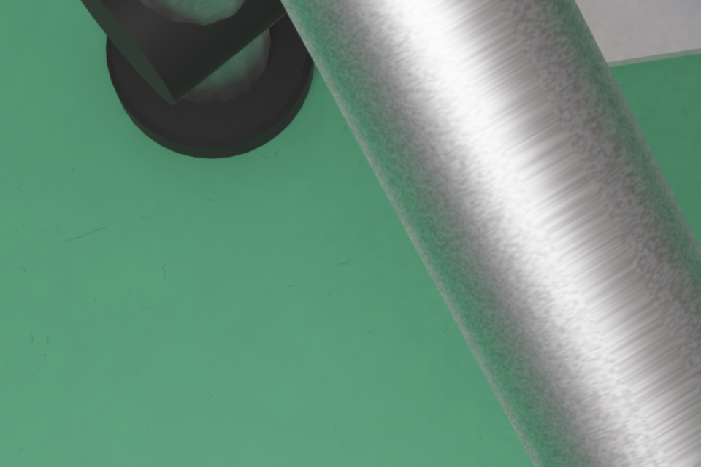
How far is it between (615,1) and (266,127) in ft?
0.72

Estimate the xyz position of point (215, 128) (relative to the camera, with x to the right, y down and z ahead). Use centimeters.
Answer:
(-7.7, -6.0, 111.2)

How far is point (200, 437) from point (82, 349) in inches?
3.35

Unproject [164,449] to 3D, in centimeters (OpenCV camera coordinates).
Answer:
(-10.6, 12.3, 111.1)

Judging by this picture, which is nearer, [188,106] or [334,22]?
[334,22]

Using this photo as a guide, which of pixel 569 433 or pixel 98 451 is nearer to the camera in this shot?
pixel 569 433

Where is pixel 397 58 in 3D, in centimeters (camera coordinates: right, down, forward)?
(1.2, -4.5, 49.7)

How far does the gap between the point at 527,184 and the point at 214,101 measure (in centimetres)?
62.6

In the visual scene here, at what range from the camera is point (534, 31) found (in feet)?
1.64

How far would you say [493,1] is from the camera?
1.620 feet

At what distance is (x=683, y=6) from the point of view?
3.772 feet

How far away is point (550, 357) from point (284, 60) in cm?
62.4

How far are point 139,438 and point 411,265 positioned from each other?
0.18 meters

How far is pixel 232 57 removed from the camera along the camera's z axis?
3.314ft

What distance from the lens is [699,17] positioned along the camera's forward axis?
114.8 cm

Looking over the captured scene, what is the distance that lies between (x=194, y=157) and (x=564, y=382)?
2.131 feet

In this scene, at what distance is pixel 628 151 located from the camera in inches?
20.26

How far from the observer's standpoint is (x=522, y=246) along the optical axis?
1.664ft

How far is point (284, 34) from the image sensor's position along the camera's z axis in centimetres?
112.2

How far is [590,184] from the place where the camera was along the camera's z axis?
50.5 centimetres

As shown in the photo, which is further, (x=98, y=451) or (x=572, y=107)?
(x=98, y=451)
